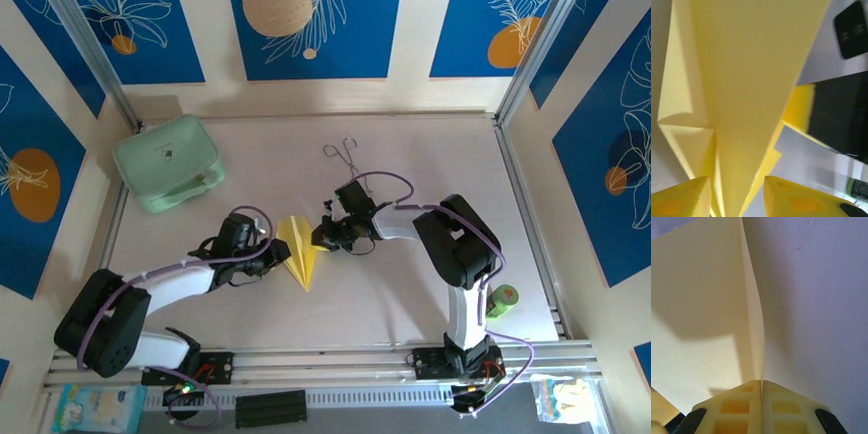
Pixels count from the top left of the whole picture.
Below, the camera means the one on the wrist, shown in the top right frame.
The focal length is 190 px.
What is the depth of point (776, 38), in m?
0.088
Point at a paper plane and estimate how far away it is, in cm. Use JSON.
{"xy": [743, 87], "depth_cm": 10.2}
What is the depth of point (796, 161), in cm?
23.9
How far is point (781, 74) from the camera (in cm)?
9.1
